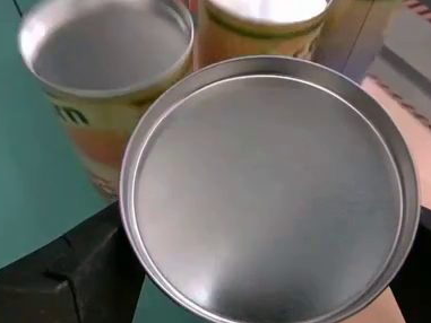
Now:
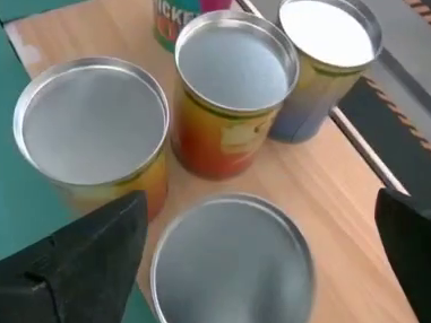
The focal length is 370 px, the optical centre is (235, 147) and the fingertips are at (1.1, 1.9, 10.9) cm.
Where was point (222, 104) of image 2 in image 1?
[253, 18]
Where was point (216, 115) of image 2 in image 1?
[247, 37]
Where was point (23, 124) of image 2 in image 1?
[33, 56]
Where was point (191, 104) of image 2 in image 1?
[218, 32]
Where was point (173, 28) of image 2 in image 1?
out of view
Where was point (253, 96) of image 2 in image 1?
[288, 11]
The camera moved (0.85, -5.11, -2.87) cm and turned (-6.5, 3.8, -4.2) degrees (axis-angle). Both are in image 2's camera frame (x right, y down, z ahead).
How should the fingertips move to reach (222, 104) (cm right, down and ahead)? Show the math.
Same point in image 1: (253, 18)
Lens distortion: small
Without the rotation = (253, 18) rotated by (6.5, -3.8, 4.2) degrees = (240, -30)
Disparity in y = -30 - 104 = -134 px
Pixels from centre = -30 - 147 = -177 px
Depth = (focal length × move down - pixels from centre × move ahead) / disparity = (370 × (-5.11) - (-177) × (-2.87)) / (-134) = (-1890.7 - 507.99) / (-134) = -2398.69 / (-134) = 17.9 cm
Right of the camera = (x - centre x) × depth / focal length = (222 - 235) × 17.9 / 370 = -0.6 cm
Down from the camera = (y - centre y) × depth / focal length = (104 - 147) × 17.9 / 370 = -2.1 cm
From the fingertips = (right, down, depth) - fingertips = (-0.6, -2.1, 17.9) - (1.1, 1.9, 10.9) = (-1.7, -4.0, 7.0) cm
Between the fingers? no
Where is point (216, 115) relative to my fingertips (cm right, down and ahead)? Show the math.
Same point in image 1: (247, 37)
Lens distortion: small
Without the rotation = (247, 37) rotated by (6.5, -3.8, 4.2) degrees = (232, -10)
Disparity in y = -10 - 115 = -125 px
Pixels from centre = -10 - 147 = -157 px
Depth = (focal length × move down - pixels from centre × move ahead) / disparity = (370 × (-5.11) - (-157) × (-2.87)) / (-125) = (-1890.7 - 450.59) / (-125) = -2341.29 / (-125) = 18.7 cm
Right of the camera = (x - centre x) × depth / focal length = (216 - 235) × 18.7 / 370 = -1.0 cm
Down from the camera = (y - centre y) × depth / focal length = (115 - 147) × 18.7 / 370 = -1.6 cm
From the fingertips = (right, down, depth) - fingertips = (-1.0, -1.6, 18.7) - (1.1, 1.9, 10.9) = (-2.1, -3.5, 7.8) cm
Between the fingers? no
